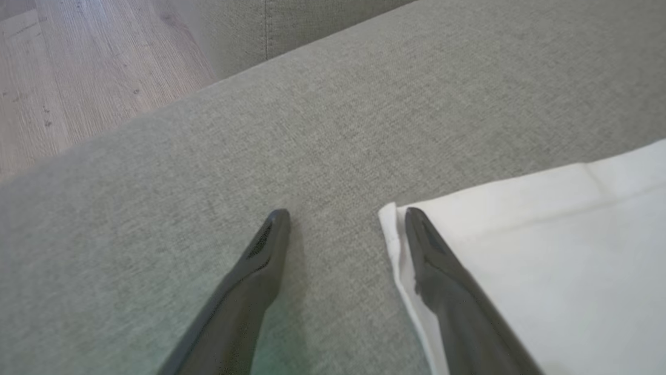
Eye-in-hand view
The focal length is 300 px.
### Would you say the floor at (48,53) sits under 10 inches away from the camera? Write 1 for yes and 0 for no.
0

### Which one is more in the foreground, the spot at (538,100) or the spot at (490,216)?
The spot at (490,216)

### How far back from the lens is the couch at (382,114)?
5.0 inches

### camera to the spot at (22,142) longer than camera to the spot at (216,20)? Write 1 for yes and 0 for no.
1

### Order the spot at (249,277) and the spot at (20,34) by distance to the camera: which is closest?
The spot at (249,277)

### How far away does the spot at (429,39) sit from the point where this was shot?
5.8 inches

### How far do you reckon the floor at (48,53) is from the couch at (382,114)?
31.4 inches

